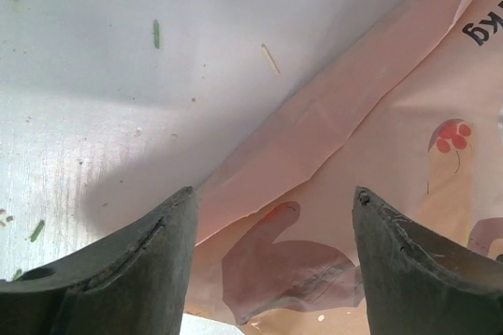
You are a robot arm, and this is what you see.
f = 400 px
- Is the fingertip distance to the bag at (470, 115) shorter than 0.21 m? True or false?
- true
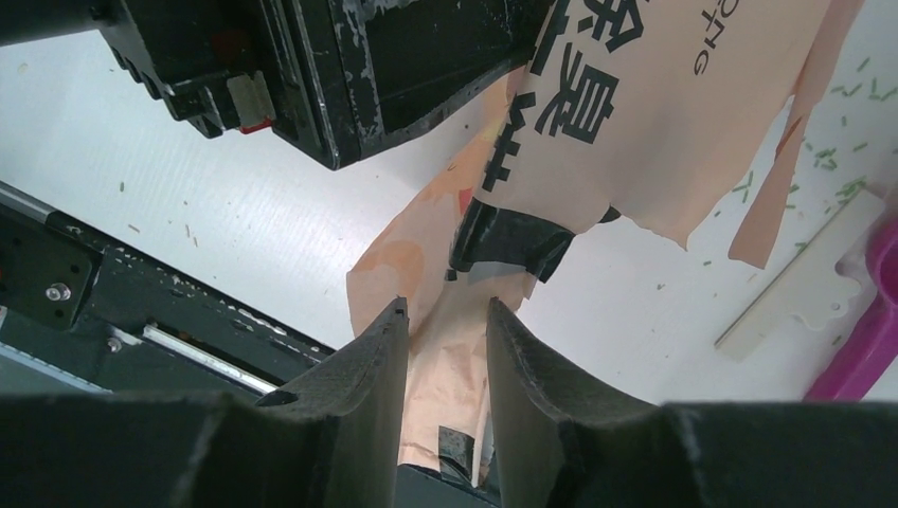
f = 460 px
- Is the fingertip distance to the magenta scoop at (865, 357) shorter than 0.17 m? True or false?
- false
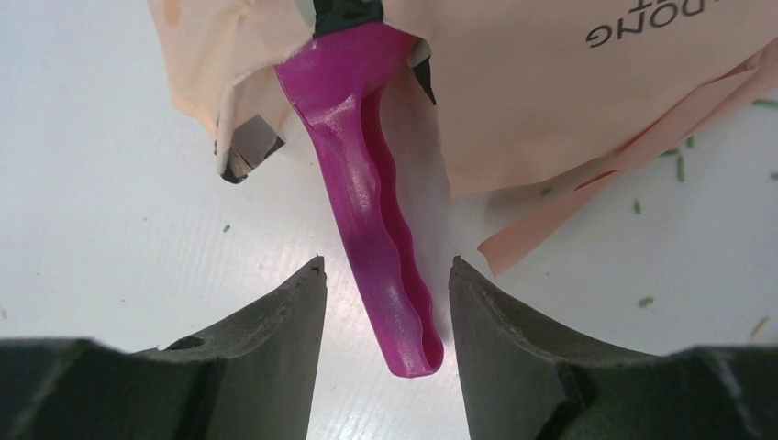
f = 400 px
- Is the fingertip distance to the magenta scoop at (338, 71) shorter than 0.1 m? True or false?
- true
